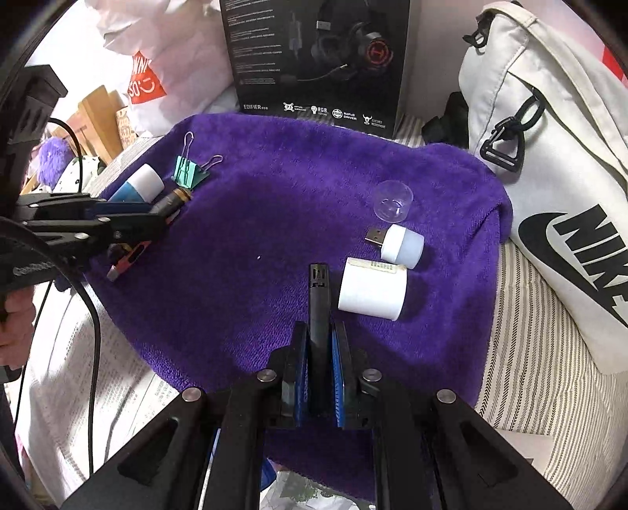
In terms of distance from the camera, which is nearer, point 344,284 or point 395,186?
point 344,284

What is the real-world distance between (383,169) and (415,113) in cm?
17.9

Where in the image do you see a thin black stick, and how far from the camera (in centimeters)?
[319,297], 11.7 centimeters

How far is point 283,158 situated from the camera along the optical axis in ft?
0.66

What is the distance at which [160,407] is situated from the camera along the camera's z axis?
0.11 metres

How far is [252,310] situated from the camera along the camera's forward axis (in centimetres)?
13.6

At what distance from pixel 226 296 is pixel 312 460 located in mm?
106

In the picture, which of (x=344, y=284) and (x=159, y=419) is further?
(x=344, y=284)

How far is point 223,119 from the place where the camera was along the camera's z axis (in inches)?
8.21

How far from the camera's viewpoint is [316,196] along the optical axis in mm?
178

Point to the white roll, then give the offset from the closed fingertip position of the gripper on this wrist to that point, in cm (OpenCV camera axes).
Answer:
(372,292), offset (2.4, -2.4, -1.8)

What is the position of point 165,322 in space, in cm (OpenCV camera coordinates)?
(-10.0, 3.6, 13.2)

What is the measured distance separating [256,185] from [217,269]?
0.267 ft

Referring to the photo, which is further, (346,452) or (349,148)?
(349,148)

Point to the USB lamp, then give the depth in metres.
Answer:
[400,246], 0.130 metres

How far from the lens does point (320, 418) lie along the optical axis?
0.333ft

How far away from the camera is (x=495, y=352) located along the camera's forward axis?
118 millimetres

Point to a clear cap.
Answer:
(393, 199)

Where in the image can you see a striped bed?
(541, 353)

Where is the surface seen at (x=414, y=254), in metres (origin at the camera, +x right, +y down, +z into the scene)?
(0.054, -0.007, 0.129)

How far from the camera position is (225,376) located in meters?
0.12
